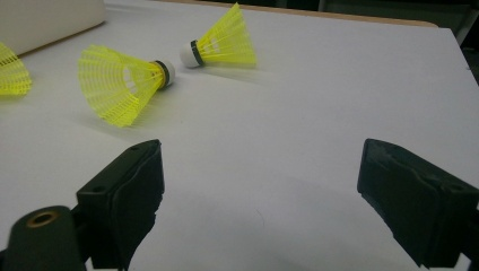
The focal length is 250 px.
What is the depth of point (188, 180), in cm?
16.2
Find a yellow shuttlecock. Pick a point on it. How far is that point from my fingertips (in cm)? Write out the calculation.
Where the fingertips would meet: at (258, 154), depth ≈ 11.2 cm
Yellow shuttlecock: at (122, 79), depth ≈ 22.4 cm
Ahead = object depth - fingertip depth = 22.4 - 11.2 = 11.2 cm
Right of the fingertips ≈ -11.5 cm
Down from the fingertips ≈ -6.0 cm
Straight-line distance = √(ahead² + right² + down²) = √(11.2² + (-11.5)² + (-6.0)²) = 17.1 cm
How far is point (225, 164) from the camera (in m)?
0.17
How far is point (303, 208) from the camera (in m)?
0.14
